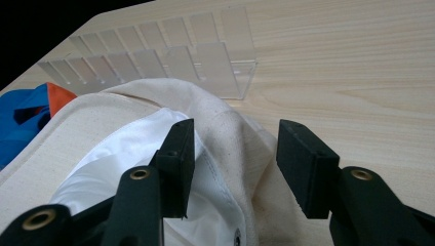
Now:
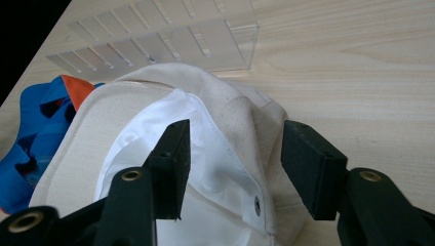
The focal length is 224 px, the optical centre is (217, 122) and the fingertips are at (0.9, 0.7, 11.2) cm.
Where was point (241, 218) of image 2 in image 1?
out of view
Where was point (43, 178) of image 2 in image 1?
out of view
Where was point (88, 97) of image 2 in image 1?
[67, 105]
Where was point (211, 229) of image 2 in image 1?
out of view
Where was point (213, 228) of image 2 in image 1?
out of view
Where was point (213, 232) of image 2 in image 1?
out of view
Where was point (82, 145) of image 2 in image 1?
[46, 156]
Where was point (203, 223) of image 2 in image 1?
out of view
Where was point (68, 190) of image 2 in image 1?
[10, 206]
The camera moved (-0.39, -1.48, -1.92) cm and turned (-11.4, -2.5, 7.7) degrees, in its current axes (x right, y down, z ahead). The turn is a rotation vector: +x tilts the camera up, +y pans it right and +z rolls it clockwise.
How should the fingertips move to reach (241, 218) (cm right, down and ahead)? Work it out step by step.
Match in image 1: out of view, so can't triangulate
Depth by eye ~ 13.7 cm
Right of the camera = (x - centre x) * depth / focal length = (241 - 217) * 13.7 / 224 = 1.5 cm
Down from the camera = (y - centre y) * depth / focal length = (218 - 122) * 13.7 / 224 = 5.9 cm
Offset = (right, down, depth) - fingertips = (1.5, 5.9, 13.7) - (0.9, 0.7, 11.2) = (0.6, 5.2, 2.5) cm
Between the fingers? no
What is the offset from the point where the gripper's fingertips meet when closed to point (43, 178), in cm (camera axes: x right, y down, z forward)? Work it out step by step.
Match in image 1: out of view, so can't triangulate
Depth by eye ~ 22.4 cm
Right of the camera ~ -17.6 cm
Down from the camera ~ 5.7 cm
Offset = (right, down, depth) - fingertips = (-17.6, 5.7, 22.4) - (0.9, 0.7, 11.2) = (-18.5, 5.0, 11.2) cm
Between the fingers? no
